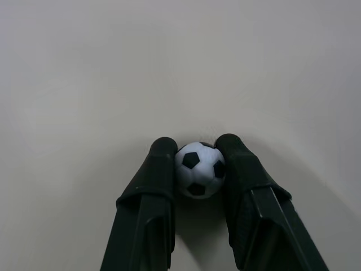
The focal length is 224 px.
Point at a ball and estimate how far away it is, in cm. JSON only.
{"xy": [200, 168], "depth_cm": 7.6}
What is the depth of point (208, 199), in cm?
9.0
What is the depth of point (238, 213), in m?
0.07
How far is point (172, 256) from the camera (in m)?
0.08
